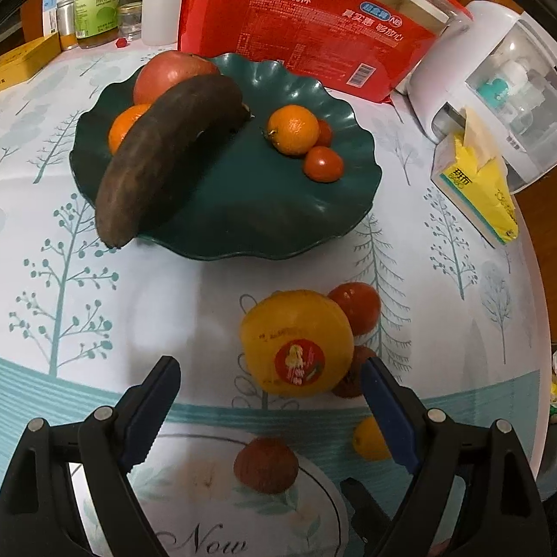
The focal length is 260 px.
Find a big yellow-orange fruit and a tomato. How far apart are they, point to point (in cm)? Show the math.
Big yellow-orange fruit: pixel (298, 341), depth ≈ 10.2 cm
Tomato: pixel (357, 298), depth ≈ 14.2 cm
Difference in the image plane ≈ 4.2 cm
Depth difference = 14.2 - 10.2 = 4.0 cm
Distance = √(difference in the image plane² + depth difference²) = √(4.2² + 4.0²) = 5.8 cm
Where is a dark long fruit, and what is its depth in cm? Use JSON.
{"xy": [200, 103], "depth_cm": 11.4}
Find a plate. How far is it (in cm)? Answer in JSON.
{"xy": [250, 200], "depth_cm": 16.9}
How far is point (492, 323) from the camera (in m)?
0.214
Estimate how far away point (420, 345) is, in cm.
17.8
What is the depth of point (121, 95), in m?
0.152
